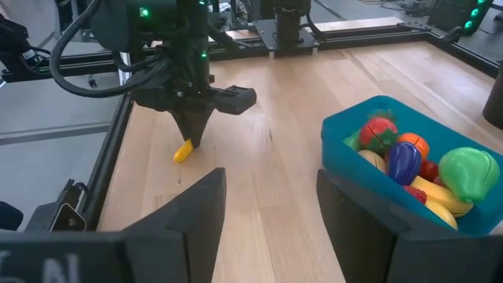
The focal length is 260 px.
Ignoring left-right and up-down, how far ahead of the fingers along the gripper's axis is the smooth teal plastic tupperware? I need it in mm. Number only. 189
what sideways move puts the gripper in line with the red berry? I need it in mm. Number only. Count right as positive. 162
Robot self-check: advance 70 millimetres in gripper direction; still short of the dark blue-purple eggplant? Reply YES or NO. YES.
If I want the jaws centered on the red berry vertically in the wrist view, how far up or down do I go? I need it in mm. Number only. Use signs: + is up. -87
